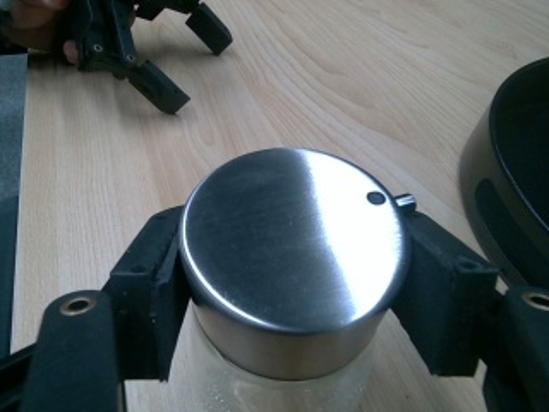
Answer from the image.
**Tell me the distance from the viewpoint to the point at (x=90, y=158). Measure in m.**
Its depth is about 0.25 m.

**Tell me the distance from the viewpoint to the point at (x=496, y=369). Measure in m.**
Its depth is about 0.07 m.

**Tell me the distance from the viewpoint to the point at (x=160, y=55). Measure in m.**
Its depth is about 0.34 m.

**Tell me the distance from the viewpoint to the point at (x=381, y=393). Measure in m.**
Its depth is about 0.16 m.

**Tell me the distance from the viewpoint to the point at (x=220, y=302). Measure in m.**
Its depth is about 0.07 m.

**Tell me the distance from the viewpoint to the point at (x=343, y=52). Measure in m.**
Its depth is about 0.35 m.

